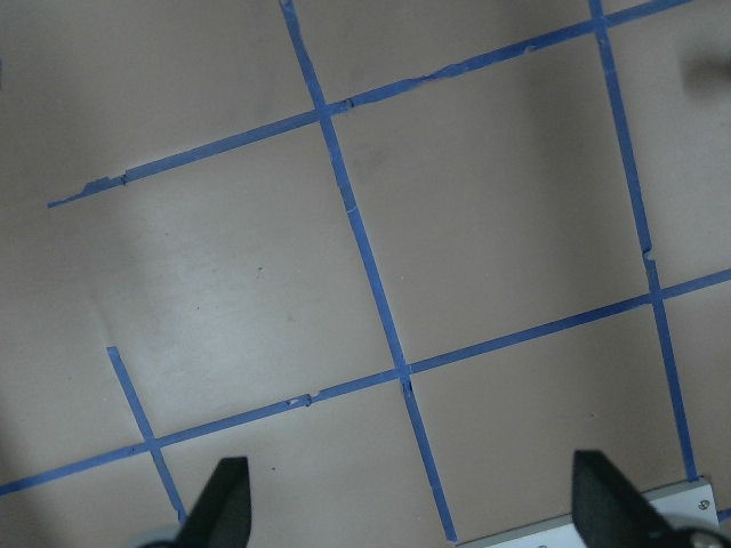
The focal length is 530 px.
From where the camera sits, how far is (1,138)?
0.446m

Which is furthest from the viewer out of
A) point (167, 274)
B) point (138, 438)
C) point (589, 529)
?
point (138, 438)

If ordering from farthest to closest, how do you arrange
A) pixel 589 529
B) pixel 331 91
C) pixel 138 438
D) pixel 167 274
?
1. pixel 138 438
2. pixel 167 274
3. pixel 331 91
4. pixel 589 529

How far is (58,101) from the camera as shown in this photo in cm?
44.0

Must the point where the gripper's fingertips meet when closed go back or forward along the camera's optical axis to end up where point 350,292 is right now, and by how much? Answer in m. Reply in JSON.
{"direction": "forward", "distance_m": 0.315}

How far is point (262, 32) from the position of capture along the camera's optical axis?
1.416ft

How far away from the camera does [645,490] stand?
517 mm

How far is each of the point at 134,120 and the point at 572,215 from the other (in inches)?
15.06

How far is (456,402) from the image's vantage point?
49.7cm

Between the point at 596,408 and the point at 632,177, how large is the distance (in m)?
0.214

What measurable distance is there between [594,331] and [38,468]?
0.539m

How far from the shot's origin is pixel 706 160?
1.493 ft

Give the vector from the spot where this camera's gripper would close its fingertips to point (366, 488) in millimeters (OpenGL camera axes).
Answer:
(-13, -149, -353)

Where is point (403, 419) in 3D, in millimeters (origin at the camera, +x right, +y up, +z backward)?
(34, -137, -500)

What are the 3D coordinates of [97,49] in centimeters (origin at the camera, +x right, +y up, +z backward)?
(-22.1, 18.4, -43.3)

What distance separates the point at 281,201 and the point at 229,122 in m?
0.078

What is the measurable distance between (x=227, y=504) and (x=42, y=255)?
431mm

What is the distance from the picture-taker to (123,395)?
0.492m

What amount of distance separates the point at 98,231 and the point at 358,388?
0.269 m

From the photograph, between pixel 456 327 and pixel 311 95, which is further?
pixel 456 327

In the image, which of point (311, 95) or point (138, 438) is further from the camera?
point (138, 438)

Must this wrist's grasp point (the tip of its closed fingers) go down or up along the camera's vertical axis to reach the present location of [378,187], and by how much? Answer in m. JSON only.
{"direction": "up", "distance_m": 0.132}

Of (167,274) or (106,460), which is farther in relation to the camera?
(106,460)

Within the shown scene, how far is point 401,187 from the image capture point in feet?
1.500

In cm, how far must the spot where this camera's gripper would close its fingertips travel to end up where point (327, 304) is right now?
32.2

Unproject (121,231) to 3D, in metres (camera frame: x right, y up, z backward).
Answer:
(-0.214, 0.037, -0.462)

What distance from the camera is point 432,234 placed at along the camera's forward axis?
466 mm
